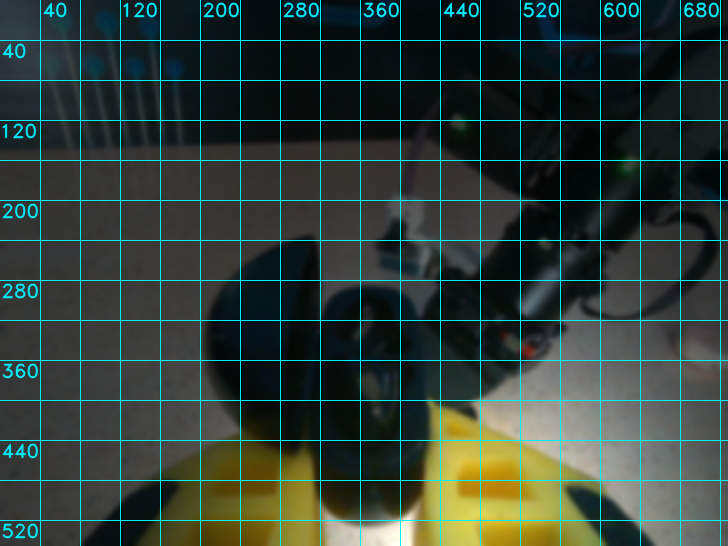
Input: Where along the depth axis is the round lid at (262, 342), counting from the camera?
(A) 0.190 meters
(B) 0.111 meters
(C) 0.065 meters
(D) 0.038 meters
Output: C
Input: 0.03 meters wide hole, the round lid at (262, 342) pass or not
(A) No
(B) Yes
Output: B
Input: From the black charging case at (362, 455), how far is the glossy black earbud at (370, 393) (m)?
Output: 0.009 meters
